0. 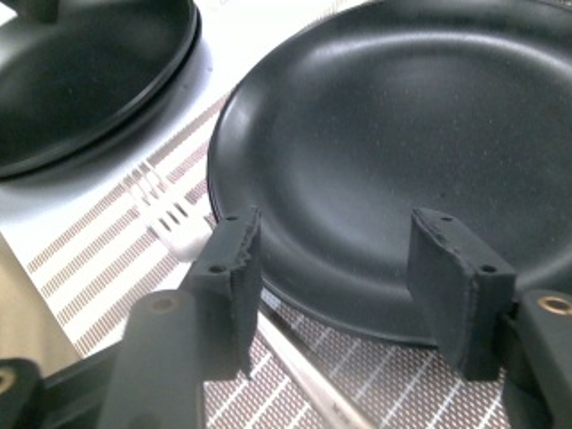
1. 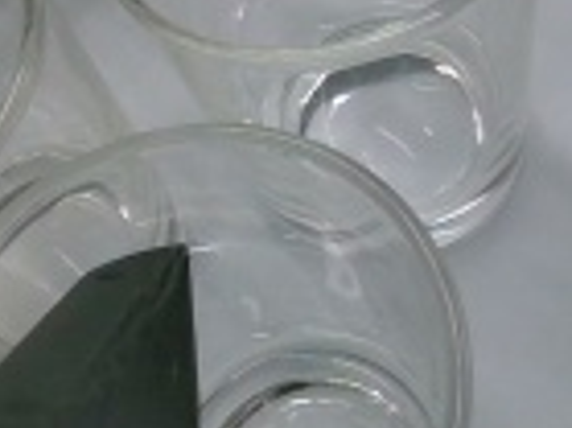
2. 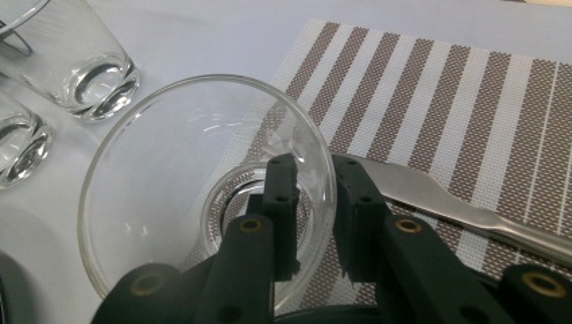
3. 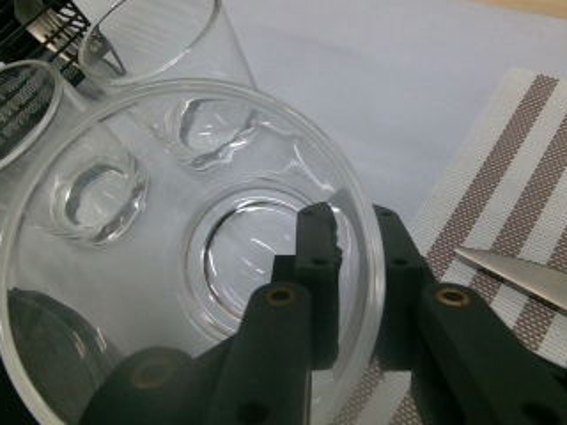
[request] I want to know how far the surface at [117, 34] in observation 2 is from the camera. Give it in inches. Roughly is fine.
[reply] About 11 inches from the camera.
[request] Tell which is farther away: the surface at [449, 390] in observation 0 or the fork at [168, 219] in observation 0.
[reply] That would be the fork at [168, 219] in observation 0.
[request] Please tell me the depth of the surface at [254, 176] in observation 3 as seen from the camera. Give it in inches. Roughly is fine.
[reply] Roughly 7 inches from the viewpoint.
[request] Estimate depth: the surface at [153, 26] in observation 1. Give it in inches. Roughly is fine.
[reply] About 5 inches.
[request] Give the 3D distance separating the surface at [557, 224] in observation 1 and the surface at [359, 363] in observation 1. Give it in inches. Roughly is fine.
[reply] Approximately 2 inches.
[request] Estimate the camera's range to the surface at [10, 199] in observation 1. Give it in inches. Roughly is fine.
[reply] Close to 6 inches.
